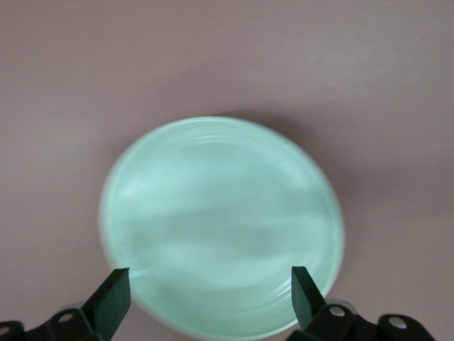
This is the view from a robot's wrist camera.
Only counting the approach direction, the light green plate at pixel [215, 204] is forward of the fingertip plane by 7.8 cm.
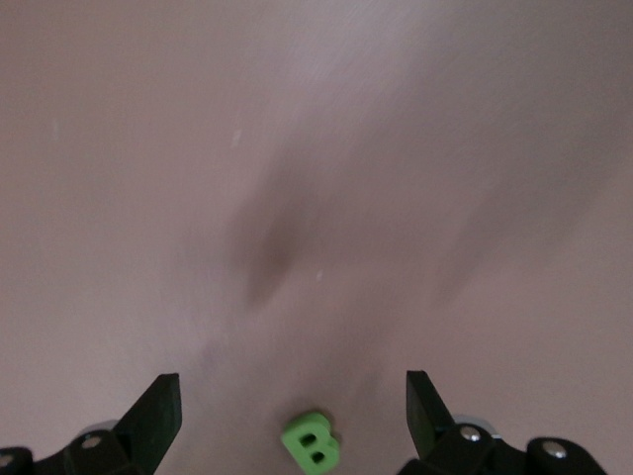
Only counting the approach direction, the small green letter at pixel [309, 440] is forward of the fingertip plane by 3.3 cm.
